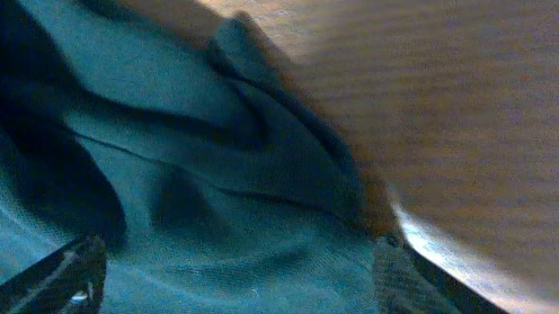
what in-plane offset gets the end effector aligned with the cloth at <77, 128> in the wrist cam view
Left by 2.4 inches; up by 0.6 inches.

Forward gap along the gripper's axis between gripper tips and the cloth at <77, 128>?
2.0 inches.

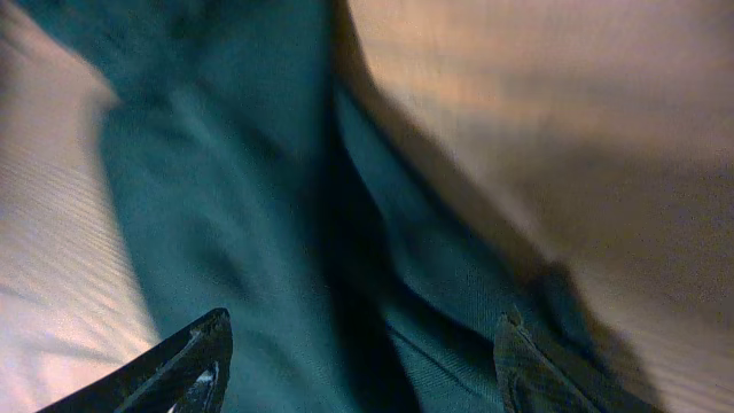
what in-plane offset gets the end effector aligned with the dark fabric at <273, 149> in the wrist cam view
Left by 2.0 inches; up by 0.5 inches.

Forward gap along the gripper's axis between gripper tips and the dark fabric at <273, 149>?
5.1 inches.

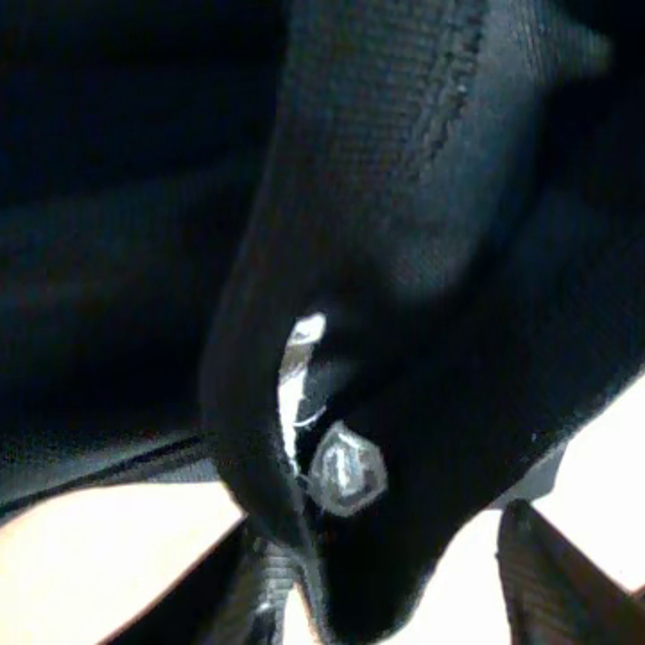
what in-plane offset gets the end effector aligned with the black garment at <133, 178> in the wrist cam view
Left by 1.6 inches; up by 2.1 inches.

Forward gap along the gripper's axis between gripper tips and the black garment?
0.8 inches.

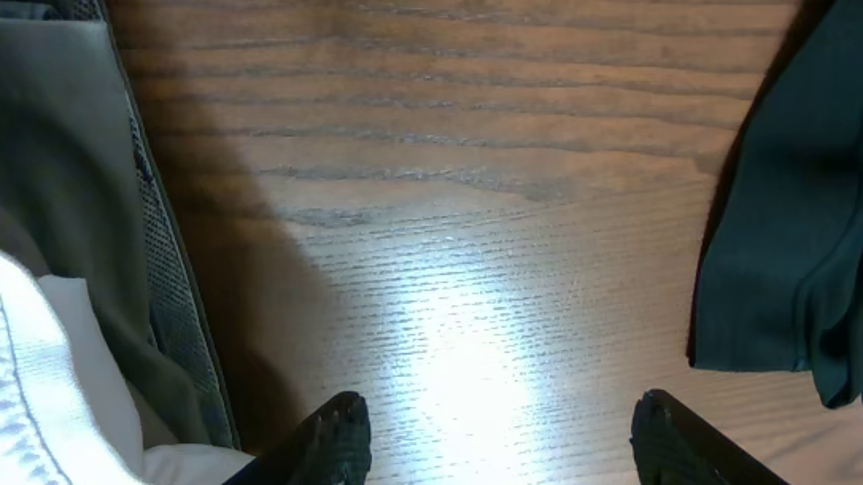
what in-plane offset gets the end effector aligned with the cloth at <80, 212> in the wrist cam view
Left by 5.0 inches; up by 0.4 inches.

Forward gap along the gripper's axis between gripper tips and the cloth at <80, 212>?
2.7 inches.

